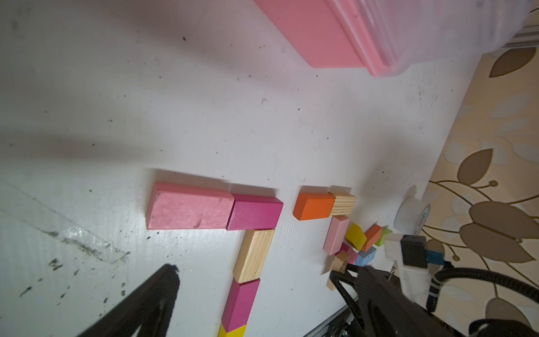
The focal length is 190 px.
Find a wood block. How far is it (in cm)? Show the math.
Location: (257, 240)
Edge pixels: (243, 282), (261, 230)
Apparent span = √((261 - 243)² + (282 - 230)²) = 55 px
Actual span ≈ 6.0 cm
Depth = focal length × actual span / apparent span = 190 × 6.0 / 55 = 20.7 cm
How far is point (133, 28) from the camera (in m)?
0.105
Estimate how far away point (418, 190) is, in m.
0.540
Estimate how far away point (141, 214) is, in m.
0.137
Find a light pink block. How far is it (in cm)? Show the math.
Location: (339, 220)
Edge pixels: (330, 254), (341, 215)
Apparent span = √((341 - 330)² + (254 - 215)²) = 41 px
Actual span ≈ 6.4 cm
Depth = focal length × actual span / apparent span = 190 × 6.4 / 41 = 29.7 cm
